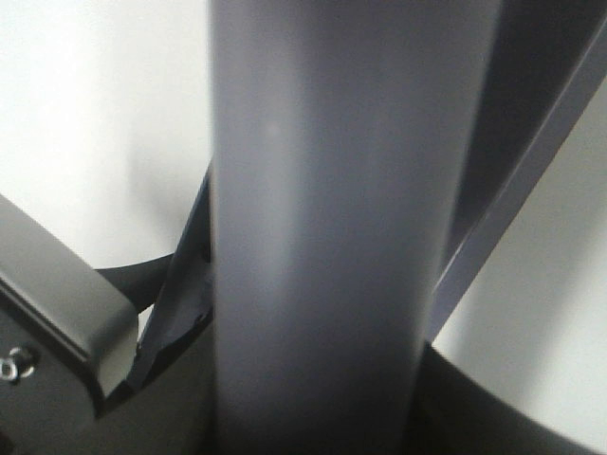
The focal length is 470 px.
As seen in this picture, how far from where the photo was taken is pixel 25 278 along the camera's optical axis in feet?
0.38

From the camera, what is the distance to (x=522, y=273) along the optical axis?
0.542 ft

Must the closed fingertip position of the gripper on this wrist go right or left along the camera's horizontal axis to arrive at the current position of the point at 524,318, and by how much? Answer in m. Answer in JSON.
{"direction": "right", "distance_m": 0.078}

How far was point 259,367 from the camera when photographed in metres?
0.07

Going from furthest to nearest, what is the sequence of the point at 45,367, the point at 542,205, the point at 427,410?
1. the point at 542,205
2. the point at 45,367
3. the point at 427,410

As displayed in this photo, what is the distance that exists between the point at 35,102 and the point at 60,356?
21.0 cm

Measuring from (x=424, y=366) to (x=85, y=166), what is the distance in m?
0.24

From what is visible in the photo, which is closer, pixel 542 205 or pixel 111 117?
pixel 542 205

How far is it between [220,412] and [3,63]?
280 mm

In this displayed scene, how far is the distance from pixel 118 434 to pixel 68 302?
6.4cm

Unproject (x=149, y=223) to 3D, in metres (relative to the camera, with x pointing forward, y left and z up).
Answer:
(0.259, 0.084, -0.007)

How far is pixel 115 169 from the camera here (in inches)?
10.13

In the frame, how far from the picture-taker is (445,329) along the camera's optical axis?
7.40 inches

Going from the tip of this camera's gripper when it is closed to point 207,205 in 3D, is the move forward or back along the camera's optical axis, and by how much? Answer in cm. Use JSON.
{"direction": "forward", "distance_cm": 6.8}

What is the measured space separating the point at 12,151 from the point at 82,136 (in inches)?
2.78

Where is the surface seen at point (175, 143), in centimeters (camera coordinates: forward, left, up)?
(22.9, 6.1, 3.2)

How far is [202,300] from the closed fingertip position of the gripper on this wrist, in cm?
9.2

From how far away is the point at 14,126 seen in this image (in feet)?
0.95

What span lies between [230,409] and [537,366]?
0.14m

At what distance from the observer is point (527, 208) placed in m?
0.16

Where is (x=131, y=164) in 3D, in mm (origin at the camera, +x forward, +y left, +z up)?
(250, 90, 24)

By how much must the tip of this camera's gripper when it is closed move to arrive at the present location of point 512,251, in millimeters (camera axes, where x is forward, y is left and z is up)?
(44, -72, 17)

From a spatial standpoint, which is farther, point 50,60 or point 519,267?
point 50,60

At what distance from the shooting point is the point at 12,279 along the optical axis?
0.11 meters

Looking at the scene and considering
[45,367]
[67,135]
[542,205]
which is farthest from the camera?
[67,135]

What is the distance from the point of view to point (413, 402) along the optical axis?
0.248 feet

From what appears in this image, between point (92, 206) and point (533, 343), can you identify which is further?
point (92, 206)
